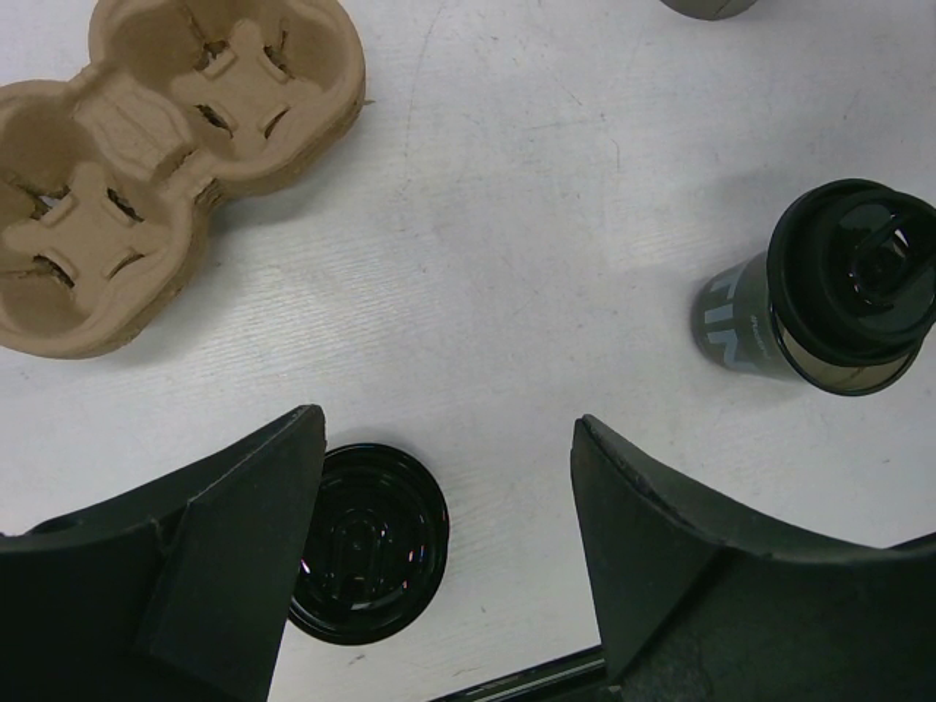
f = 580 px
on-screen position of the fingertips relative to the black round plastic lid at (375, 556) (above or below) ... Above.
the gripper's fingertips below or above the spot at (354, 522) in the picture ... Above.
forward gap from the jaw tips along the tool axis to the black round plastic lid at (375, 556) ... 2.5 centimeters.
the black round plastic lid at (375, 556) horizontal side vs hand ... Left.
